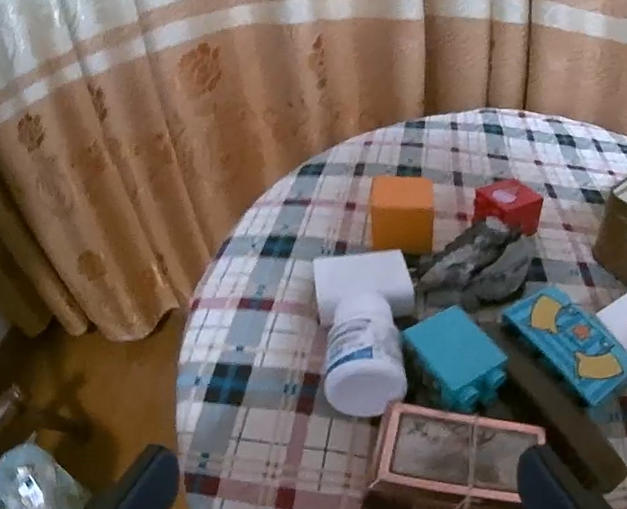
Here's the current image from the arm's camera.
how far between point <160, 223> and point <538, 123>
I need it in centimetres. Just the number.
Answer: 64
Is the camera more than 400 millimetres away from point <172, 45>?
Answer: Yes.
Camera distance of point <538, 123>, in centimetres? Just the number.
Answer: 41
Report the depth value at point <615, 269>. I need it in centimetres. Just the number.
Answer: 23
